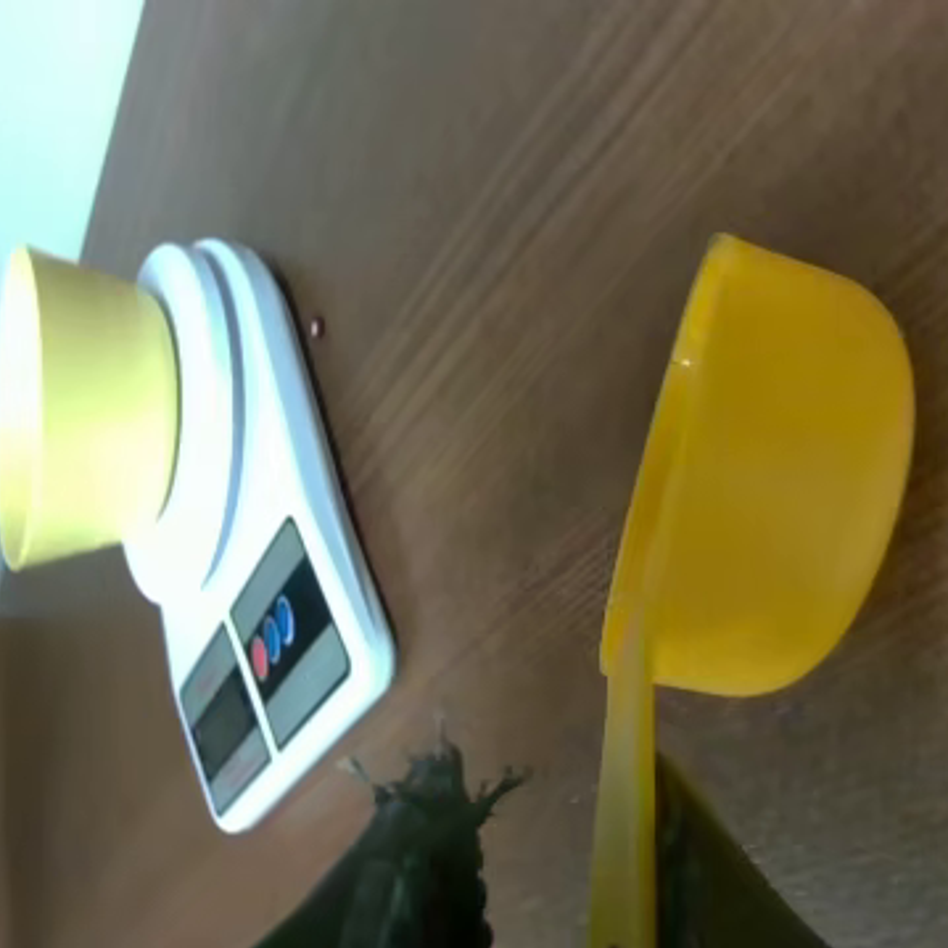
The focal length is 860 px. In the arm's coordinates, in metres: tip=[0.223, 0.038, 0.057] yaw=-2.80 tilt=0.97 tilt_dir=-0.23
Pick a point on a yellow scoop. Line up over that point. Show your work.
Yellow scoop: at (780, 437)
Going straight down, the gripper lands at: (882, 699)
Offset right in the image ~ 0.004 m
Offset up in the image ~ 0.041 m
Image right, in the arm's axes = (cos(yaw), sin(yaw)) = (cos(-2.80), sin(-2.80)) = (-0.942, -0.335)
Image up, in the arm's axes = (-sin(yaw), cos(yaw)) = (0.335, -0.942)
Move = offset right * image right + offset up * image up = 0.004 * (-0.942, -0.335) + 0.041 * (0.335, -0.942) = (0.010, -0.040) m
New position = tip + move = (0.223, 0.038) + (0.010, -0.040) = (0.233, -0.002) m
Distance to move = sqrt(0.010**2 + (-0.040)**2) = 0.041 m
Lined up before moving (within 0.02 m)? 0.041 >= 0.02, so no
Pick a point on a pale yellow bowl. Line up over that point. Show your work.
Pale yellow bowl: at (88, 365)
Going straight down, the gripper lands at: (882, 699)
Offset right in the image ~ -0.240 m
Offset up in the image ~ 0.076 m
Image right, in the arm's axes = (cos(yaw), sin(yaw)) = (cos(-2.80), sin(-2.80)) = (-0.942, -0.335)
Image up, in the arm's axes = (-sin(yaw), cos(yaw)) = (0.335, -0.942)
Move = offset right * image right + offset up * image up = -0.240 * (-0.942, -0.335) + 0.076 * (0.335, -0.942) = (0.252, 0.009) m
New position = tip + move = (0.223, 0.038) + (0.252, 0.009) = (0.475, 0.047) m
Distance to move = sqrt(0.252**2 + 0.009**2) = 0.252 m
Lined up before moving (within 0.02 m)? 0.252 >= 0.02, so no
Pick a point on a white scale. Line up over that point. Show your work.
White scale: at (246, 558)
Going straight down, the gripper lands at: (882, 699)
Offset right in the image ~ -0.223 m
Offset up in the image ~ 0.011 m
Image right, in the arm's axes = (cos(yaw), sin(yaw)) = (cos(-2.80), sin(-2.80)) = (-0.942, -0.335)
Image up, in the arm's axes = (-sin(yaw), cos(yaw)) = (0.335, -0.942)
Move = offset right * image right + offset up * image up = -0.223 * (-0.942, -0.335) + 0.011 * (0.335, -0.942) = (0.214, 0.064) m
New position = tip + move = (0.223, 0.038) + (0.214, 0.064) = (0.437, 0.102) m
Distance to move = sqrt(0.214**2 + 0.064**2) = 0.223 m
Lined up before moving (within 0.02 m)? 0.223 >= 0.02, so no
